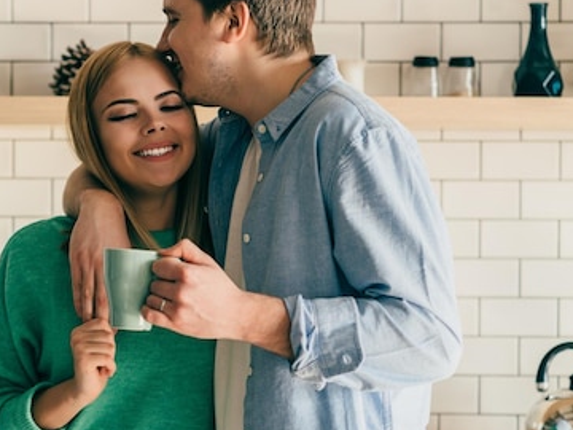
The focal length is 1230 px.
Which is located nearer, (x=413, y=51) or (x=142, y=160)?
(x=142, y=160)

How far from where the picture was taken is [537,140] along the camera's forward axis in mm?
3119

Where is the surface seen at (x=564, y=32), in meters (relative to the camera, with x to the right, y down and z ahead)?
(0.69, -0.45, 3.12)

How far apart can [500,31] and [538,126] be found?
0.37 metres

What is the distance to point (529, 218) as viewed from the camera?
123 inches

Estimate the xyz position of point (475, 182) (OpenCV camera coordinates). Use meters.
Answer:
(0.47, -0.08, 3.12)

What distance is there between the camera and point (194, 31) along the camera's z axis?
6.32ft

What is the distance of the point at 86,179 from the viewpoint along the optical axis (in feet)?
6.89

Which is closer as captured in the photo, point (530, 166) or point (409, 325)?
point (409, 325)

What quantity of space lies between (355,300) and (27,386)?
0.63 meters

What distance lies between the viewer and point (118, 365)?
2.00 metres

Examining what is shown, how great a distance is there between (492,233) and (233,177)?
1.27 meters

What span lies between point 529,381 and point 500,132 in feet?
2.06

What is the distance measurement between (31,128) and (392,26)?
946 millimetres

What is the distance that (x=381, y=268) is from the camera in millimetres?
1720

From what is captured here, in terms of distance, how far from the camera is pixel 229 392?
1929 mm

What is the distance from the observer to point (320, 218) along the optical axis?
177 centimetres

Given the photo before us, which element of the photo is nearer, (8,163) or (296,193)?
(296,193)

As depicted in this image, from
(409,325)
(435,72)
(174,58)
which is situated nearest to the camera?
(409,325)

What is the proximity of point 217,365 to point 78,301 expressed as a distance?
0.25 m

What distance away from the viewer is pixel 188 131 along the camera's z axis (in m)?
2.03

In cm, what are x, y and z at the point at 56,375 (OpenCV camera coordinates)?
(-38, 26, 200)

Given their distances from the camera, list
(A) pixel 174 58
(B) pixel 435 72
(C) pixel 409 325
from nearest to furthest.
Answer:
(C) pixel 409 325
(A) pixel 174 58
(B) pixel 435 72
